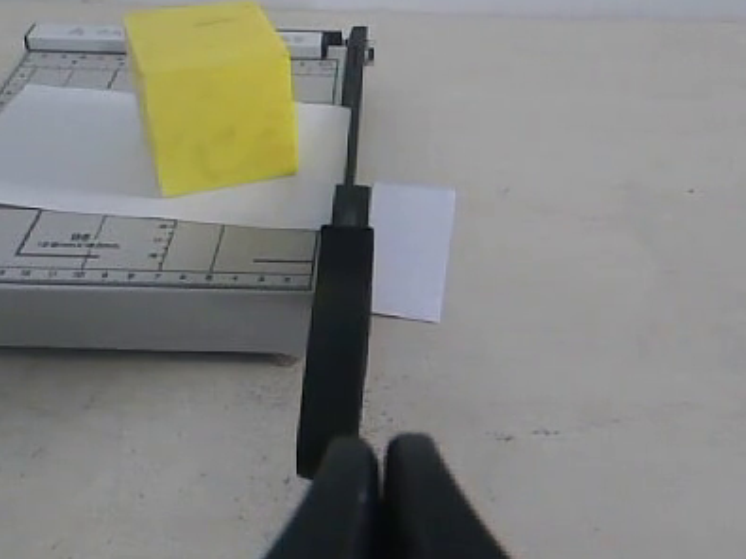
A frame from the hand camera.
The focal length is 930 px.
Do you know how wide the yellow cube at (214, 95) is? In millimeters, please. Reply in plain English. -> To grasp the yellow cube at (214, 95), the gripper must open about 63mm.
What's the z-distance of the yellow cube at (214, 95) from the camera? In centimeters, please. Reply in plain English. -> The depth of the yellow cube at (214, 95) is 38cm.
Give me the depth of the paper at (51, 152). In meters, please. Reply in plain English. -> The paper at (51, 152) is at a depth of 0.43m.
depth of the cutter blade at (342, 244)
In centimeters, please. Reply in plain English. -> From the lens, the cutter blade at (342, 244) is about 33cm away.
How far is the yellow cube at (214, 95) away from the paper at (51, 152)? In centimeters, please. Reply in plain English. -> Straight-line distance, the yellow cube at (214, 95) to the paper at (51, 152): 10cm.
